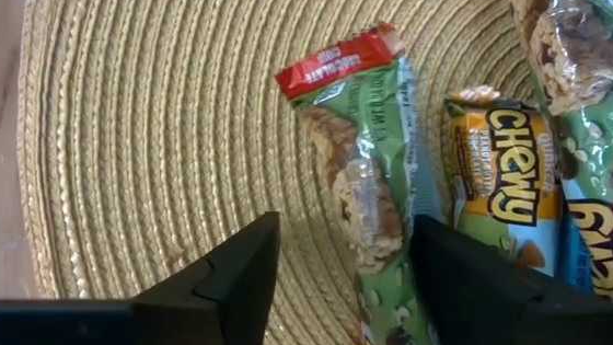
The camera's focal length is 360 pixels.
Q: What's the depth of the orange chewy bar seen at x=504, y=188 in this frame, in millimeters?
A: 97 mm.
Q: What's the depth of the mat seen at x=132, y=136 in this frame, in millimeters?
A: 117 mm.
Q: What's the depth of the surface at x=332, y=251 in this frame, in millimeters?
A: 120 mm.
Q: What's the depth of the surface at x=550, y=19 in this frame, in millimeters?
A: 88 mm.
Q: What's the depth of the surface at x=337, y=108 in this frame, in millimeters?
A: 91 mm.
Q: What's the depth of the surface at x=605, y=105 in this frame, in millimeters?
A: 80 mm.
